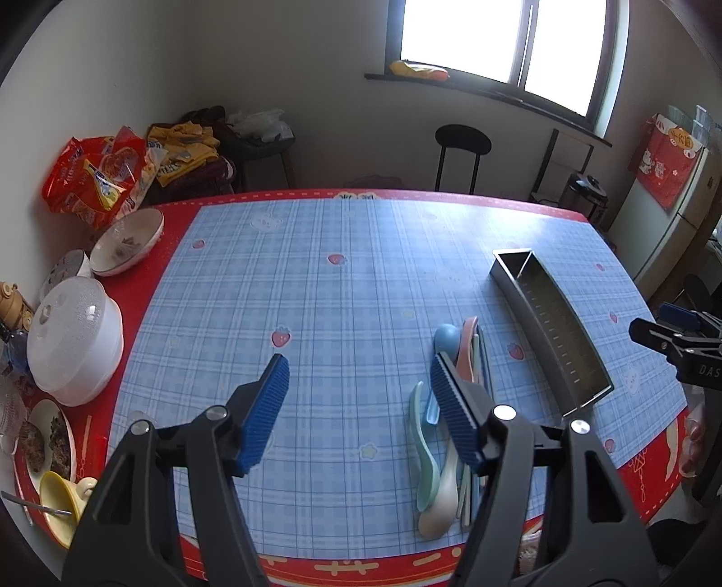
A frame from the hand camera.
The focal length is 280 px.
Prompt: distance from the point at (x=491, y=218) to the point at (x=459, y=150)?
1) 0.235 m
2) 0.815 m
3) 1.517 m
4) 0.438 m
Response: 2) 0.815 m

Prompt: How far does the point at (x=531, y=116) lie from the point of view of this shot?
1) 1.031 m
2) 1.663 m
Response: 1) 1.031 m

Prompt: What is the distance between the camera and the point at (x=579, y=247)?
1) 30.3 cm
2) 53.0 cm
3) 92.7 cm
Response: 2) 53.0 cm

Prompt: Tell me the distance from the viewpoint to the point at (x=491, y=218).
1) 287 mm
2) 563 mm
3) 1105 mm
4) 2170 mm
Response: 2) 563 mm

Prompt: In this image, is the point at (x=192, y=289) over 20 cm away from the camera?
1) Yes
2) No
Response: 1) Yes

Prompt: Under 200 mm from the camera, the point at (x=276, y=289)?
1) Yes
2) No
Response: 2) No

